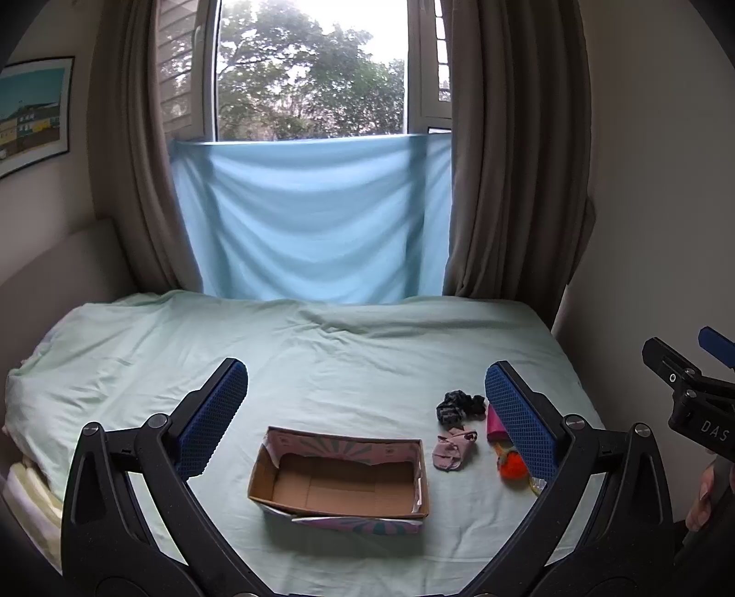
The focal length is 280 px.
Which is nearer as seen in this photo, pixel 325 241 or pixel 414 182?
pixel 414 182

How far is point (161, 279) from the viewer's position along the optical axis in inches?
41.52

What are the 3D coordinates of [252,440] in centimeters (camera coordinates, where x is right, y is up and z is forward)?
(-27.5, -37.7, 56.1)

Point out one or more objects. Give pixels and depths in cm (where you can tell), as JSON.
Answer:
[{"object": "headboard", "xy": [51, 266]}, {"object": "blue cloth", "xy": [313, 220], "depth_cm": 112.7}, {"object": "dark patterned sock", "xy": [452, 409], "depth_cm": 60.2}, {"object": "open cardboard box", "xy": [340, 482], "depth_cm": 48.0}, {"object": "bed", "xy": [322, 349], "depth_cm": 84.8}, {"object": "orange pompom", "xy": [512, 466], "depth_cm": 44.3}]

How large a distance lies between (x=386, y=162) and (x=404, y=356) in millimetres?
706

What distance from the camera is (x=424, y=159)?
1004 millimetres

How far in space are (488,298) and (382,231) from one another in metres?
0.507

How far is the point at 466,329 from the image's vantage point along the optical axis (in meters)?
0.889

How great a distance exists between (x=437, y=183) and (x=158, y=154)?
1.138m

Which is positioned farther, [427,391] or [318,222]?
[318,222]

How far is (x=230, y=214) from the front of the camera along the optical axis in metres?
1.119

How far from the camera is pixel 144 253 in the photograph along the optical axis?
0.976 m

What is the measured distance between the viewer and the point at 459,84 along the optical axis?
2.292ft

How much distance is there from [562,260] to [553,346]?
1.222 ft

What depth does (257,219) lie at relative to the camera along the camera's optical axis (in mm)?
1129

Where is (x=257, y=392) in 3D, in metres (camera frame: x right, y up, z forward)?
(-0.301, -0.300, 0.689)

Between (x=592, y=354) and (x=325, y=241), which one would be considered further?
(x=325, y=241)

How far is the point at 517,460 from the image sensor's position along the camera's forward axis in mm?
450
